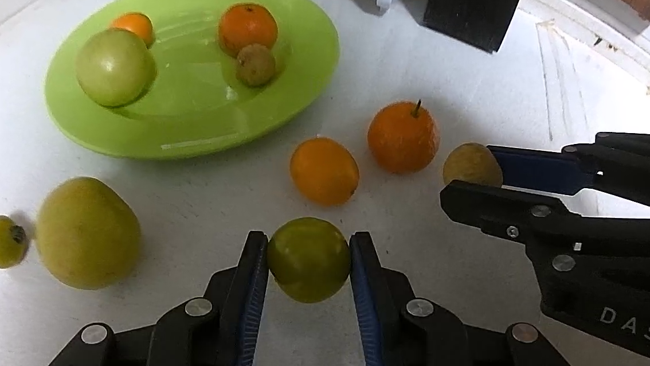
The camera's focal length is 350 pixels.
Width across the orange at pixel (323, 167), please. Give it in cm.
about 3 centimeters
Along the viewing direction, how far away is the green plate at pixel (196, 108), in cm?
about 21 centimeters
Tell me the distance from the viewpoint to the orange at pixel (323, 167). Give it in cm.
about 17 centimeters
